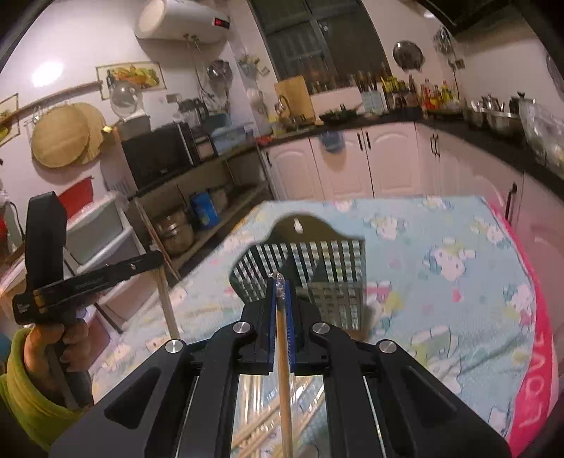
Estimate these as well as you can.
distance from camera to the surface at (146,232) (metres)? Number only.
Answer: 1.12
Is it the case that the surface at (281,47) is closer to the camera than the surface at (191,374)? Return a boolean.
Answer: false
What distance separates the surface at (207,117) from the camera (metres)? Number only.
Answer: 1.20
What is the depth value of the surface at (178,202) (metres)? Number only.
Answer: 1.41
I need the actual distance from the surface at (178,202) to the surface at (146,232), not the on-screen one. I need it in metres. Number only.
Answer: 0.37
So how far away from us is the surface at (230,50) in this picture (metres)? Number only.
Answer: 1.49
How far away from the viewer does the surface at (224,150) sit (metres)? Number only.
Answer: 1.41
